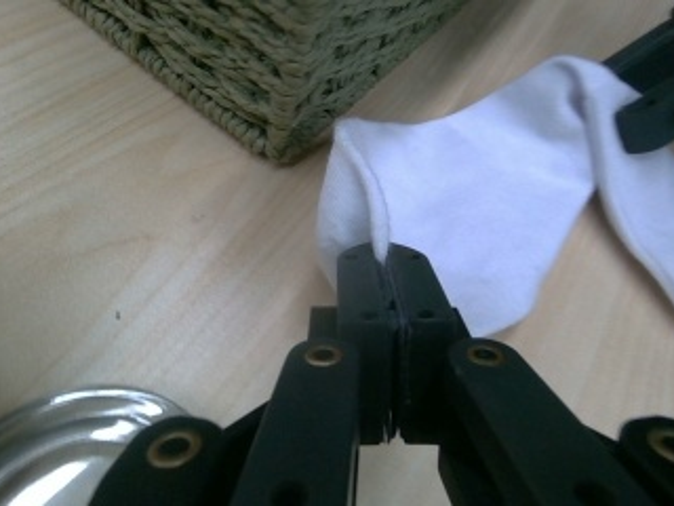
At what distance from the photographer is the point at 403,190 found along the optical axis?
0.15 metres

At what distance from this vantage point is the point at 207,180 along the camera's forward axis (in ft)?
0.46

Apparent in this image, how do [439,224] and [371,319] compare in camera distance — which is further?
[439,224]

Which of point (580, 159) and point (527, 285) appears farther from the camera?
point (580, 159)

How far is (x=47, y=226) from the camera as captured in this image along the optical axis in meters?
0.12

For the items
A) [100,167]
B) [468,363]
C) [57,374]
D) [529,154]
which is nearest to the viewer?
[468,363]

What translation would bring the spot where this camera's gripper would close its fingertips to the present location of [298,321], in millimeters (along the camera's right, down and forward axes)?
(-20, 12, 14)

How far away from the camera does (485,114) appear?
0.18 meters

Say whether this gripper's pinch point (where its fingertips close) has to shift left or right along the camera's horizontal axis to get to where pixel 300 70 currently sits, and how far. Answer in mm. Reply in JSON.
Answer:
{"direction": "left", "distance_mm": 19}

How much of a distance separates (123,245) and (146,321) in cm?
2.3

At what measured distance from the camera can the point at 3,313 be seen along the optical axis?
0.11 m

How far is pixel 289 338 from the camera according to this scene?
125 millimetres

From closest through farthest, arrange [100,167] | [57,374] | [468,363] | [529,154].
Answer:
[468,363]
[57,374]
[100,167]
[529,154]

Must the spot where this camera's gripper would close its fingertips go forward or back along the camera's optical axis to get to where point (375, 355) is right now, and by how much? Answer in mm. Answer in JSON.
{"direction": "back", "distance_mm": 38}

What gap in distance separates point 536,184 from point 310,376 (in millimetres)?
143

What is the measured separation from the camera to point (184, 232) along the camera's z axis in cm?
13.1

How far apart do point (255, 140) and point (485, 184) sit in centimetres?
8.5

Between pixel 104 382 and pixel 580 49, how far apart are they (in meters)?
0.26

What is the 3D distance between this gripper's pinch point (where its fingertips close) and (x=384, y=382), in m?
0.04

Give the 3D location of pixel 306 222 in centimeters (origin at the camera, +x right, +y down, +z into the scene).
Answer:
(-1.0, -1.0, 14.4)

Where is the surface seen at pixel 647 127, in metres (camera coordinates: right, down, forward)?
(0.117, -0.047, 0.171)

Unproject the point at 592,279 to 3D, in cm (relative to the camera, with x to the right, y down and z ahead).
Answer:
(9.3, 1.0, 16.6)

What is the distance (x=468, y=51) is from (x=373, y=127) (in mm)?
85

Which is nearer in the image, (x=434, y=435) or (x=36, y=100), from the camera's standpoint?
(x=434, y=435)

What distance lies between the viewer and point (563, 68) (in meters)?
0.18

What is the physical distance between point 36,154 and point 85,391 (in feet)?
0.23

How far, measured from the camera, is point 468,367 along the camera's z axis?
0.07 metres
